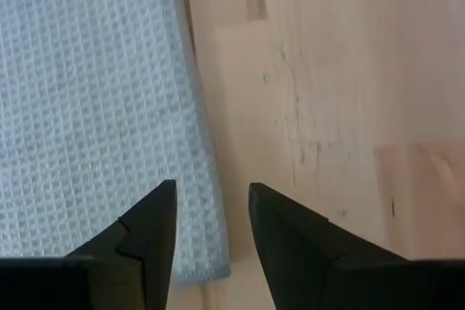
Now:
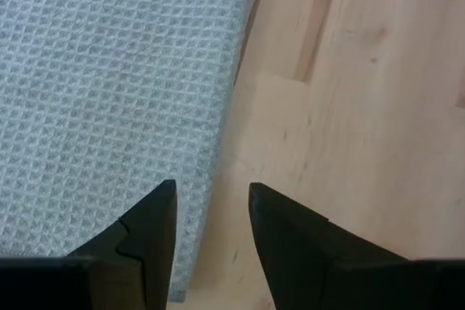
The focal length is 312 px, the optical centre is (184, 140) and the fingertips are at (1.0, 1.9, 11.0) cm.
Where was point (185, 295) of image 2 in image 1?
[230, 269]
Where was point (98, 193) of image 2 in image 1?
[117, 208]
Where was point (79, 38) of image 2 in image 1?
[45, 82]
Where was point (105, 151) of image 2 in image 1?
[108, 168]
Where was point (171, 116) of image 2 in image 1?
[148, 112]
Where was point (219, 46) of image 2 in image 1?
[161, 26]
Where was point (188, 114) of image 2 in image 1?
[162, 103]
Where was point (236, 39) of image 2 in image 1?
[174, 11]
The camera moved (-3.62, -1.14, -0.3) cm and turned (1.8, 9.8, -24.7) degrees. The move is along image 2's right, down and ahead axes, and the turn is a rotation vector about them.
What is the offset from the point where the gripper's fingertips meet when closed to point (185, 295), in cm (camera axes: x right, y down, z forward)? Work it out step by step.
In image 1: (230, 269)
Lens distortion: small
Without the rotation = (230, 269) rotated by (-1.8, -9.8, 24.7) degrees = (117, 277)
Shift in x = 117 - 185 = -68 px
Pixels from centre = 117 - 184 = -67 px
Depth = (focal length × move right - pixels from centre × move ahead) / shift = (312 × (-3.62) - (-67) × (-0.3)) / (-68) = (-1129.44 - 20.1) / (-68) = -1149.54 / (-68) = 16.9 cm
Right of the camera = (x - centre x) × depth / focal length = (185 - 184) × 16.9 / 312 = 0.1 cm
Down from the camera = (y - centre y) × depth / focal length = (295 - 140) × 16.9 / 312 = 8.4 cm
From the fingertips = (right, down, depth) - fingertips = (0.1, 8.4, 16.9) - (1.0, 1.9, 11.0) = (-0.9, 6.5, 5.9) cm
Between the fingers? no
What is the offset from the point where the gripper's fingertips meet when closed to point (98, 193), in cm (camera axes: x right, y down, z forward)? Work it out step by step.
In image 1: (117, 208)
Lens distortion: small
Without the rotation = (117, 208) rotated by (-1.8, -9.8, 24.7) degrees = (33, 174)
Shift in x = 33 - 98 = -65 px
Pixels from centre = 33 - 184 = -151 px
Depth = (focal length × move right - pixels from centre × move ahead) / shift = (312 × (-3.62) - (-151) × (-0.3)) / (-65) = (-1129.44 - 45.3) / (-65) = -1174.74 / (-65) = 18.1 cm
Right of the camera = (x - centre x) × depth / focal length = (98 - 184) × 18.1 / 312 = -5.0 cm
Down from the camera = (y - centre y) × depth / focal length = (193 - 140) × 18.1 / 312 = 3.1 cm
From the fingertips = (right, down, depth) - fingertips = (-5.0, 3.1, 18.1) - (1.0, 1.9, 11.0) = (-6.0, 1.2, 7.1) cm
Between the fingers? no
